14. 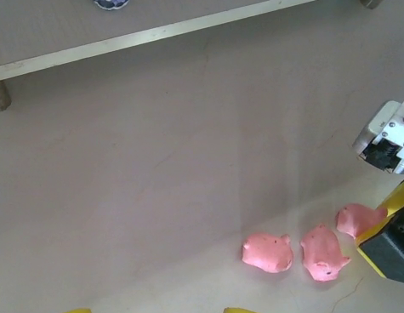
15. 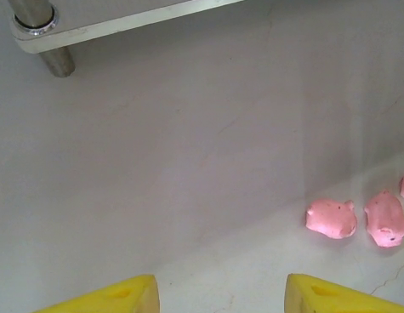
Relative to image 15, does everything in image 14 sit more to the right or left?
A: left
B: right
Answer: A
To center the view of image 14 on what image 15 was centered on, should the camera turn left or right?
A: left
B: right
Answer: A
